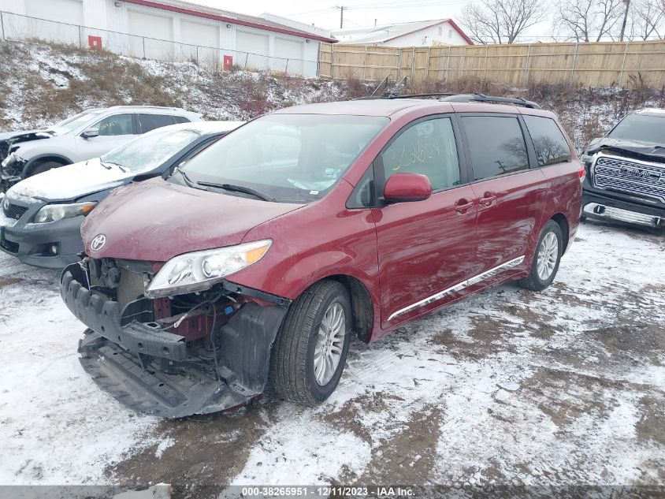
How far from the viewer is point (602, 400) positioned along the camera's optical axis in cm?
340

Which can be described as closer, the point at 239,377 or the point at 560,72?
the point at 239,377

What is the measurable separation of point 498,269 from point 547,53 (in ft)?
78.7

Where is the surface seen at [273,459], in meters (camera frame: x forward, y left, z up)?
(2.63, 0.31, -1.11)

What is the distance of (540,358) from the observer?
3939 mm

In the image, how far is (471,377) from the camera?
3579 millimetres

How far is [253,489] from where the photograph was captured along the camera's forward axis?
2431mm

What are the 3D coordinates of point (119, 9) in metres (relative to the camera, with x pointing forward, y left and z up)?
(28.04, 12.01, 13.50)

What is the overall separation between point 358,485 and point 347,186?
1704 millimetres

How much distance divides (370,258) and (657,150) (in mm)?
7150

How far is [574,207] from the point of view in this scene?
18.2 ft

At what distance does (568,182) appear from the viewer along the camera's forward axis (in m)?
5.30

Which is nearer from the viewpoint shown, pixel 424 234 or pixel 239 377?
pixel 239 377

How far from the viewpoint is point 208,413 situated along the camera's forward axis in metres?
2.86

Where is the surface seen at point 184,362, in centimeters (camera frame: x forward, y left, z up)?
(279, 83, -63)

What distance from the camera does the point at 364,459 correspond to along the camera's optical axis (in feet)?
8.79

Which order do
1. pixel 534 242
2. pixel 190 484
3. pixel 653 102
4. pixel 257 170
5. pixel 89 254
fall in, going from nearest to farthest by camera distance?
pixel 190 484
pixel 89 254
pixel 257 170
pixel 534 242
pixel 653 102

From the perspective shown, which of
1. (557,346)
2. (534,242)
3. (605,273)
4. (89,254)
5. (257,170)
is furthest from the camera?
(605,273)

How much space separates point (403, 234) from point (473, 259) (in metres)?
1.01

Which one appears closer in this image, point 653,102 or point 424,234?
point 424,234

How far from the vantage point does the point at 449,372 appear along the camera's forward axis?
3634 millimetres

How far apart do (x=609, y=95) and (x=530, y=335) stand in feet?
72.5

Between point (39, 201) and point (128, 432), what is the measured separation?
3.07 meters
